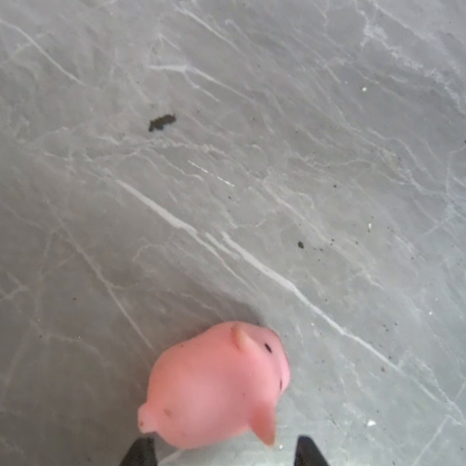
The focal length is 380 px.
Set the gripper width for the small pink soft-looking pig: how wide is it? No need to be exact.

Approximately 0.04 m.

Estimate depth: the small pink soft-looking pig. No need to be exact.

Approximately 0.11 m.

